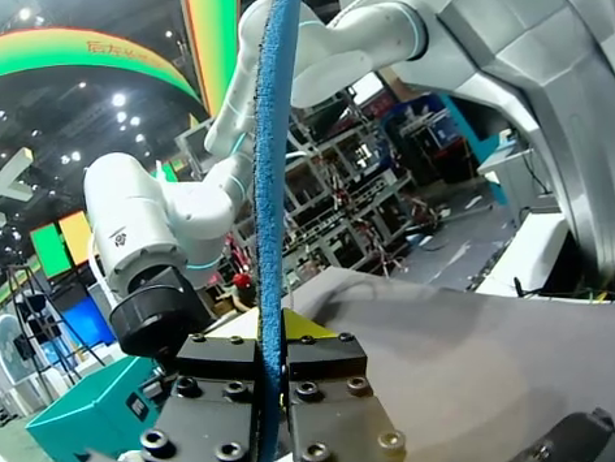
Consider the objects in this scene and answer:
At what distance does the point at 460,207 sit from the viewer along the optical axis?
9.212 ft

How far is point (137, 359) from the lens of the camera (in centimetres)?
51.0

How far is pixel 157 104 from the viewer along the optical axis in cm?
507.3

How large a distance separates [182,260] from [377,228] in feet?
8.223

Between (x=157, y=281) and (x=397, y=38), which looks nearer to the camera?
(x=157, y=281)

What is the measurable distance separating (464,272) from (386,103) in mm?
5027

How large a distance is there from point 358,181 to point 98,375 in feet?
8.565

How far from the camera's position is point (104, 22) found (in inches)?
100.59

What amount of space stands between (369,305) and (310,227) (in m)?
1.957

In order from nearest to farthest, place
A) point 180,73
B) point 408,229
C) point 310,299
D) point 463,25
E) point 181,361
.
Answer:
point 181,361
point 463,25
point 310,299
point 408,229
point 180,73

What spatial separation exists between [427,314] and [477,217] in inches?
93.39

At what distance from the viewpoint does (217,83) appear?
5.205m

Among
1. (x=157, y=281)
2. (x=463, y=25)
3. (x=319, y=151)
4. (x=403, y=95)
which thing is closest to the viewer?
(x=157, y=281)

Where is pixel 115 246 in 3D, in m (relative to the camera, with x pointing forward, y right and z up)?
(0.222, -0.187, -0.019)

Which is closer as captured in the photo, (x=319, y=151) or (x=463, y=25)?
(x=463, y=25)

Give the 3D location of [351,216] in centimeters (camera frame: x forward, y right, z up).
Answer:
(252.4, 40.9, 12.9)

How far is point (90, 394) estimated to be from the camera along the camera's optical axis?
51.5 cm

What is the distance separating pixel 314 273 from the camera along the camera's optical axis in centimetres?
247.0

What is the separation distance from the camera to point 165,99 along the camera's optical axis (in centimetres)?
507.6

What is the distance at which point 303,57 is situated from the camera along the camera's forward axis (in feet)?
1.032

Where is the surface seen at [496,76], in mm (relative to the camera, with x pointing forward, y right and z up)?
(349, 349, 264)

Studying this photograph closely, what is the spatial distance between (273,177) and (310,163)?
2459 mm
